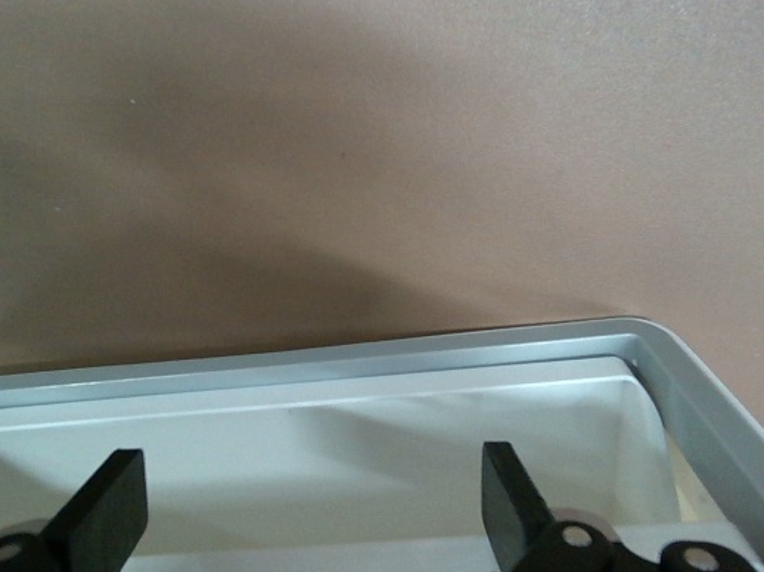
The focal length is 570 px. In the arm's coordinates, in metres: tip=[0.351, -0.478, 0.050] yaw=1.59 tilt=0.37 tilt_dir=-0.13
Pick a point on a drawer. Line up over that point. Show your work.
Drawer: at (320, 363)
Going straight down, the gripper lands at: (326, 396)
Gap right in the image ≈ -0.003 m
Gap up in the image ≈ 0.006 m
Image right, in the arm's axes = (cos(yaw), sin(yaw)) = (cos(1.59), sin(1.59)) = (-0.019, 1.000)
Image up, in the arm's axes = (-sin(yaw), cos(yaw)) = (-1.000, -0.019)
Move = gap right * image right + gap up * image up = -0.003 * (-0.019, 1.000) + 0.006 * (-1.000, -0.019) = (-0.006, -0.003) m
New position = tip + move = (0.351, -0.478) + (-0.006, -0.003) = (0.345, -0.481) m
Length of the move = sqrt((-0.006)^2 + (-0.003)^2) = 0.007 m
Lined up already (within 0.02 m)? 0.007 < 0.02, so yes
